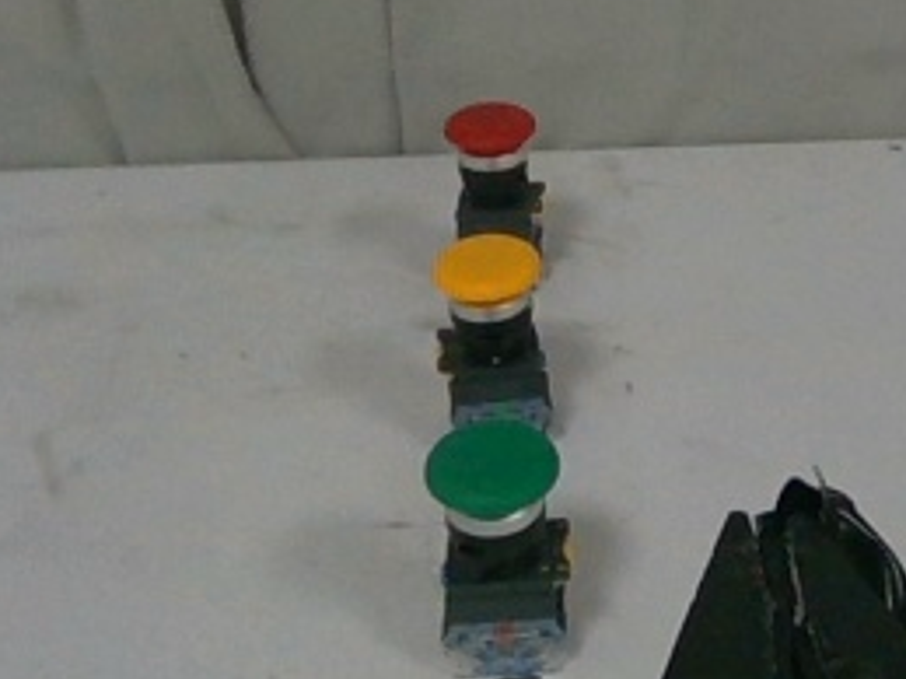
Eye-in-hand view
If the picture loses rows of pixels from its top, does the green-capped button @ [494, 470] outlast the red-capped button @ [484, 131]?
yes
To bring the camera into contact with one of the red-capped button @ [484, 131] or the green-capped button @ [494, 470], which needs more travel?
the red-capped button
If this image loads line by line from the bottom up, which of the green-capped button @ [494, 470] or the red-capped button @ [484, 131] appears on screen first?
the green-capped button
